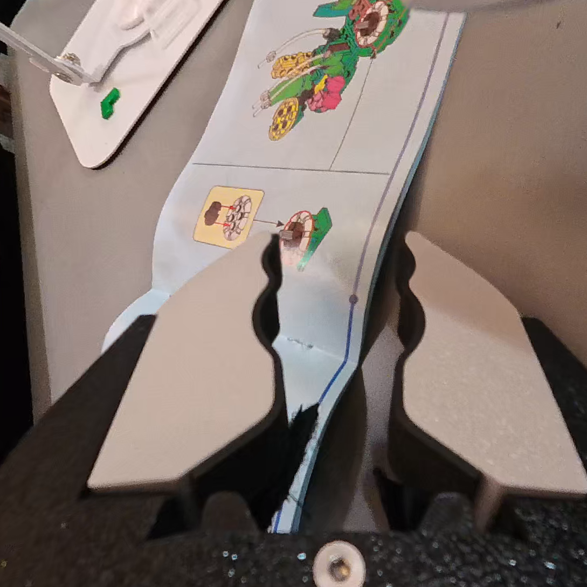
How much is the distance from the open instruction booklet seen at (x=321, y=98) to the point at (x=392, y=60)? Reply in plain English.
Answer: The actual distance between the open instruction booklet seen at (x=321, y=98) and the point at (x=392, y=60) is close to 3.4 cm.
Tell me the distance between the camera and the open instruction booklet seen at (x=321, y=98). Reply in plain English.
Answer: The open instruction booklet seen at (x=321, y=98) appears at a camera distance of 18.4 cm.
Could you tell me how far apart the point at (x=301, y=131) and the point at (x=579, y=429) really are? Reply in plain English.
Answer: The straight-line distance between the point at (x=301, y=131) and the point at (x=579, y=429) is 15.7 cm.
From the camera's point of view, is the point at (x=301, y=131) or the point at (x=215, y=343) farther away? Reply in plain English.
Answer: Looking at the point at (x=215, y=343) and the point at (x=301, y=131), the one further back is the point at (x=301, y=131).
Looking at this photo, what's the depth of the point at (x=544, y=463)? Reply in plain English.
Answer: From the viewpoint of this photo, the point at (x=544, y=463) is 6.3 cm away.
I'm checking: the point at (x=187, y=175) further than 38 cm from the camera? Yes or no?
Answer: No
